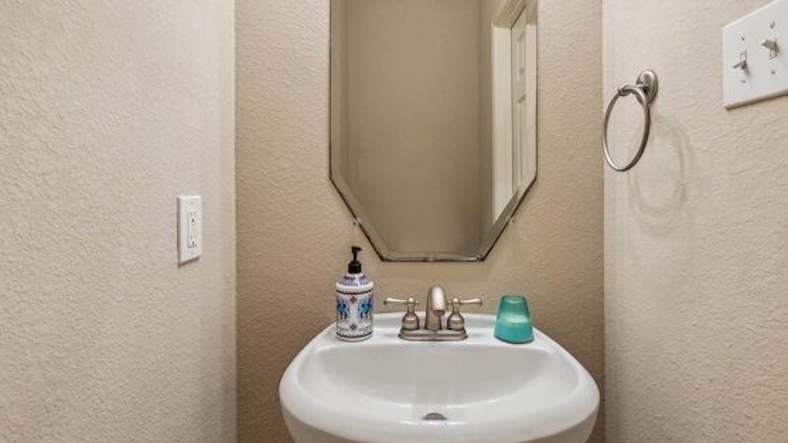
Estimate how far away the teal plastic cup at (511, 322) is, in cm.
84.9
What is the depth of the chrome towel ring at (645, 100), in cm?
75.6
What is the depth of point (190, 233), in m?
0.730
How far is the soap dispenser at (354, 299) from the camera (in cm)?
84.5
